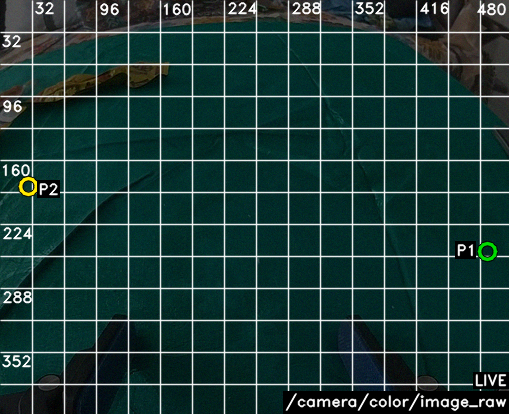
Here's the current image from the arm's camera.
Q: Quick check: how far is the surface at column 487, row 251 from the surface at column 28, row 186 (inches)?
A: The actual distance between the surface at column 487, row 251 and the surface at column 28, row 186 is close to 11.5 in.
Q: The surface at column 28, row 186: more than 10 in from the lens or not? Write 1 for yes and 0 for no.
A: 0
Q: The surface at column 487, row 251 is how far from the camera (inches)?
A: From the look of it, the surface at column 487, row 251 is 5.6 in from the camera.
